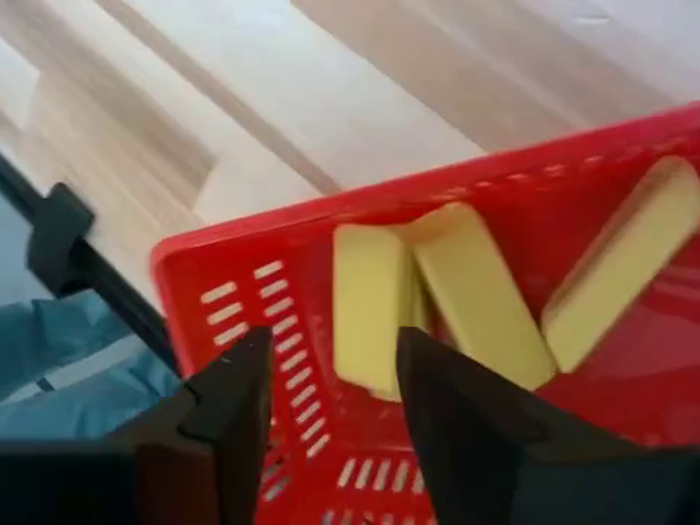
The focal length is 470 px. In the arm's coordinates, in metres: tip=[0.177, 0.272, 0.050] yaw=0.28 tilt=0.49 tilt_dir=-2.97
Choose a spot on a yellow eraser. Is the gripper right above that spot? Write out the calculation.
Yellow eraser: pixel (661, 213)
Going straight down, the gripper lands at: (382, 296)
Offset right in the picture ≈ 0.063 m
Offset up in the picture ≈ 0.030 m
Picture right, in the arm's axes = (cos(yaw), sin(yaw)) = (cos(0.28), sin(0.28)) = (0.961, 0.276)
Picture up, in the arm's axes = (-sin(yaw), cos(yaw)) = (-0.276, 0.961)
Move = offset right × picture right + offset up × picture up = 0.063 × (0.961, 0.276) + 0.030 × (-0.276, 0.961) = (0.052, 0.046) m
New position = tip + move = (0.177, 0.272) + (0.052, 0.046) = (0.229, 0.318) m
Distance to move = √(0.052² + 0.046²) = 0.069 m
Lined up (within 0.02 m)? 0.069 ≥ 0.02, so no
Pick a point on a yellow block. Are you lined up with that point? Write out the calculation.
Yellow block: pixel (372, 264)
Going straight down, the gripper lands at: (382, 296)
Offset right in the picture ≈ -0.004 m
Offset up in the picture ≈ 0.009 m
Picture right, in the arm's axes = (cos(yaw), sin(yaw)) = (cos(0.28), sin(0.28)) = (0.961, 0.276)
Picture up, in the arm's axes = (-sin(yaw), cos(yaw)) = (-0.276, 0.961)
Move = offset right × picture right + offset up × picture up = -0.004 × (0.961, 0.276) + 0.009 × (-0.276, 0.961) = (-0.006, 0.008) m
New position = tip + move = (0.177, 0.272) + (-0.006, 0.008) = (0.171, 0.280) m
Distance to move = √((-0.006)² + 0.008²) = 0.010 m
Lined up (within 0.02 m)? 0.010 < 0.02, so yes
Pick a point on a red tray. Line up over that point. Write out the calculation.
Red tray: pixel (661, 387)
Going straight down, the gripper lands at: (382, 296)
Offset right in the picture ≈ 0.076 m
Offset up in the picture ≈ -0.023 m
Picture right, in the arm's axes = (cos(yaw), sin(yaw)) = (cos(0.28), sin(0.28)) = (0.961, 0.276)
Picture up, in the arm's axes = (-sin(yaw), cos(yaw)) = (-0.276, 0.961)
Move = offset right × picture right + offset up × picture up = 0.076 × (0.961, 0.276) + (-0.023) × (-0.276, 0.961) = (0.079, -0.001) m
New position = tip + move = (0.177, 0.272) + (0.079, -0.001) = (0.256, 0.271) m
Distance to move = √(0.079² + (-0.001)²) = 0.079 m
Lined up to begin with (within 0.02 m)? 0.079 ≥ 0.02, so no
